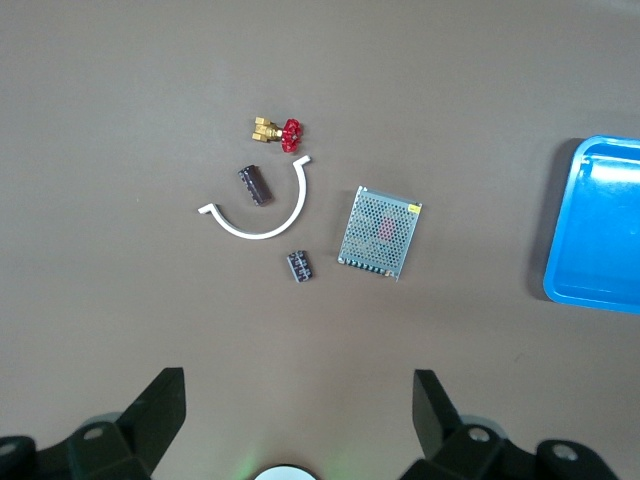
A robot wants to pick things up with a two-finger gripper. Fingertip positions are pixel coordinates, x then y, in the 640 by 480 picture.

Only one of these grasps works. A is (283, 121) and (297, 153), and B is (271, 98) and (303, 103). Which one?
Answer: A

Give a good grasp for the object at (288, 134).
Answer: [[270, 134], [313, 141]]

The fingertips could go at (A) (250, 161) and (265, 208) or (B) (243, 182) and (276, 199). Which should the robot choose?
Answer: A

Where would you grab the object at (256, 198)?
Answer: [[244, 192], [268, 178]]

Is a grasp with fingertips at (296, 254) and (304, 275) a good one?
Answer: No

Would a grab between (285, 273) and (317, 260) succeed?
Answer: Yes

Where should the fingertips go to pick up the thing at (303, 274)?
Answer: [[287, 270], [314, 259]]

